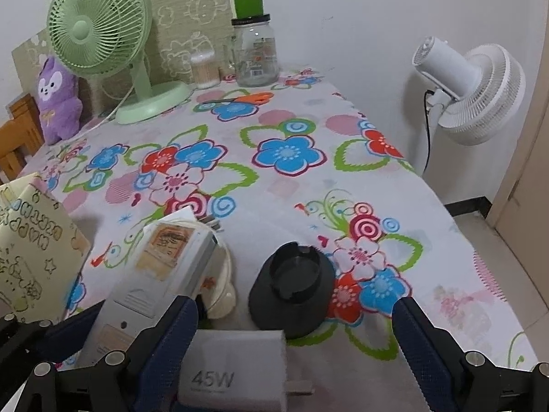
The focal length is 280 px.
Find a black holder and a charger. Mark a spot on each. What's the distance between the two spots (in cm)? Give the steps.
Black holder: at (292, 289), depth ≈ 18.2 cm
Charger: at (235, 373), depth ≈ 12.8 cm
Gap across the image ≈ 4.5 cm
Depth gap = 18.2 − 12.8 = 5.4 cm
Total distance = √(gap across the image² + depth gap²) = √(4.5² + 5.4²) = 7.0 cm
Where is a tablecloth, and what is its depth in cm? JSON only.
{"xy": [292, 195], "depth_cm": 25.9}
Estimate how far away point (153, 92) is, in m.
0.492
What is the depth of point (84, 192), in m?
0.298
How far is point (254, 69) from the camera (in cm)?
45.8
